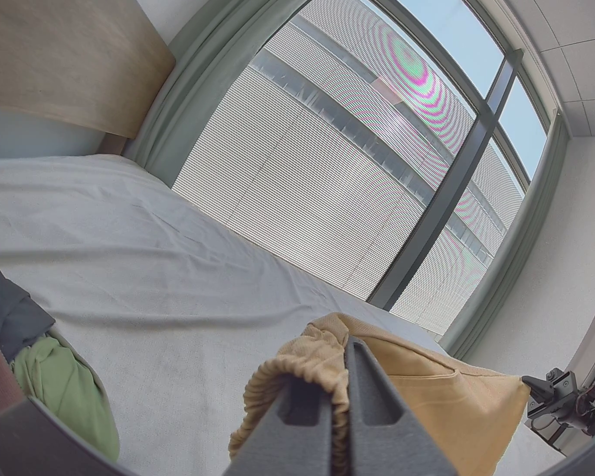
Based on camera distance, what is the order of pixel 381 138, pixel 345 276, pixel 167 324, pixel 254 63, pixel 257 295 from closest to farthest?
pixel 167 324 → pixel 257 295 → pixel 254 63 → pixel 381 138 → pixel 345 276

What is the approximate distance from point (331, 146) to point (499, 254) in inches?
59.04

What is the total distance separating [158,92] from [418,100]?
4.646 feet

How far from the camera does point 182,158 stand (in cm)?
90.8

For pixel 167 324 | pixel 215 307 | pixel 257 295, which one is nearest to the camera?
pixel 167 324

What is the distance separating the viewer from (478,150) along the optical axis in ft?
3.685

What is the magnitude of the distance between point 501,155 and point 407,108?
1.055m

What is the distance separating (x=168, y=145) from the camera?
2.810 ft

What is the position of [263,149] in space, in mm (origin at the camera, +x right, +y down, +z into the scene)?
(-176, -428, 1055)

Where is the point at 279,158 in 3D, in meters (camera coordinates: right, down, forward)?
(-0.099, -0.394, 1.078)

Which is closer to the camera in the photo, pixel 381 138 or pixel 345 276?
pixel 381 138

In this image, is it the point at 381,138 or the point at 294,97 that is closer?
the point at 294,97

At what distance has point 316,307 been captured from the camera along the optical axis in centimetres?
75.8

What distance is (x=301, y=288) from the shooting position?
0.850 metres

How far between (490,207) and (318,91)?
1497 millimetres

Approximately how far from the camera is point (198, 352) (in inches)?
12.42

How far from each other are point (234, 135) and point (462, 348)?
2181 mm

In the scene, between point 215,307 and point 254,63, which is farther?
point 254,63

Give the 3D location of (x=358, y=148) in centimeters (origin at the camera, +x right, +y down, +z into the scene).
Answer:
(32.7, -49.1, 113.4)

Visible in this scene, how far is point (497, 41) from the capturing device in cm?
102.5

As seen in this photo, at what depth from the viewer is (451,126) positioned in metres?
1.190

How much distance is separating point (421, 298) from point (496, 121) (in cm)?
142.1

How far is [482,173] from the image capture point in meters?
1.235
